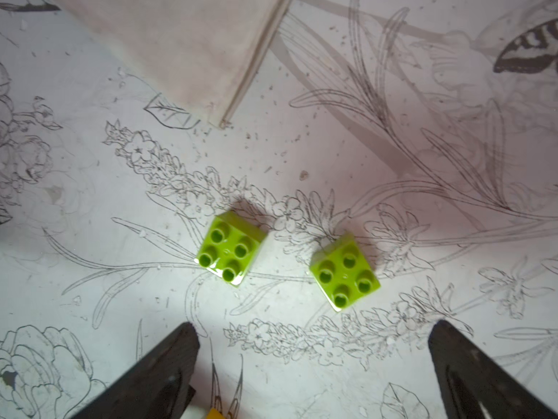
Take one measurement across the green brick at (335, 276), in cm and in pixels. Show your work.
Physical size ~ 3.0 cm
Edges: (320, 286), (365, 259)
Apparent size = sqrt((365 - 320)**2 + (286 - 259)**2) = 52 px
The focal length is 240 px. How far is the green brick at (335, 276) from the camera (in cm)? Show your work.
Distance from the camera = focal length * physical size / apparent size = 240 * 3.0 / 52 = 13.8 cm
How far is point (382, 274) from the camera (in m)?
0.161
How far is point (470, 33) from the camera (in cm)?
13.9
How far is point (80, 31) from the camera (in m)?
0.157
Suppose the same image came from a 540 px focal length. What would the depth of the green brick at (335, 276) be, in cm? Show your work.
Distance from the camera = focal length * physical size / apparent size = 540 * 3.0 / 52 = 31.2 cm
